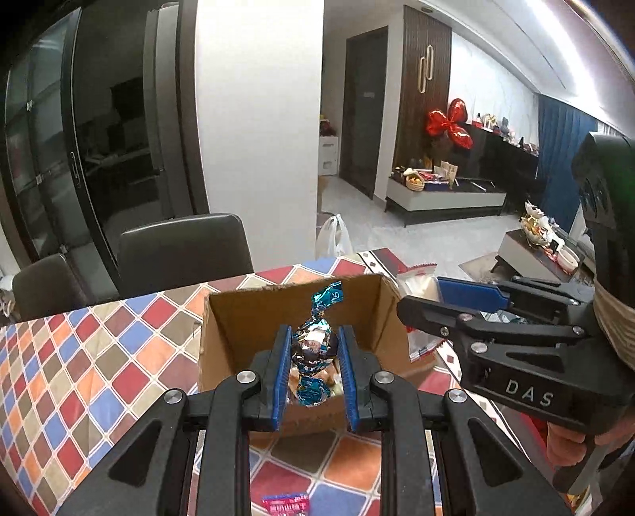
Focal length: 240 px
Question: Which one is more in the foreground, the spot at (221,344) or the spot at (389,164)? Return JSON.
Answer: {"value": "spot at (221,344)"}

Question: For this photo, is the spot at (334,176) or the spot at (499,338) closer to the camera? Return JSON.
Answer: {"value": "spot at (499,338)"}

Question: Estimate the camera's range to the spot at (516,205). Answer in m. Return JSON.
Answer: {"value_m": 2.80}

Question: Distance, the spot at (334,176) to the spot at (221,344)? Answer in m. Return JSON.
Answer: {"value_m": 3.44}

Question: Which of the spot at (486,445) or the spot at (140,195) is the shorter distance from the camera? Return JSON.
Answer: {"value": "spot at (486,445)"}

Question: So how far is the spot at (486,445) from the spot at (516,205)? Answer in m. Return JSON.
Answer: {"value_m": 4.34}

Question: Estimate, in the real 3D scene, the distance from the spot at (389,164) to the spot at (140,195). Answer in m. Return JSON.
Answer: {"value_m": 2.99}

